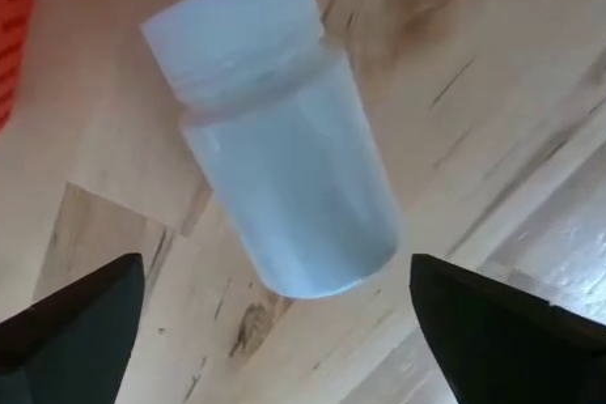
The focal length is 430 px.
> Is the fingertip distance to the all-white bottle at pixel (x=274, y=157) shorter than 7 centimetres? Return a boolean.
True
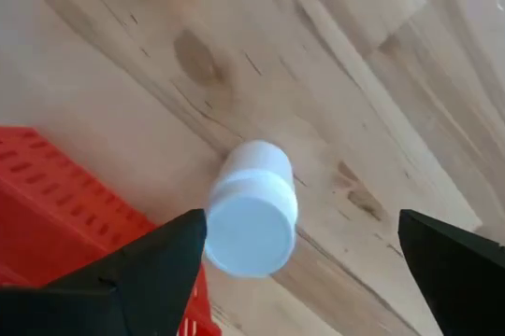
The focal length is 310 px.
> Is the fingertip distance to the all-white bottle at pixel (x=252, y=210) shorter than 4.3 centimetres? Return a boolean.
True
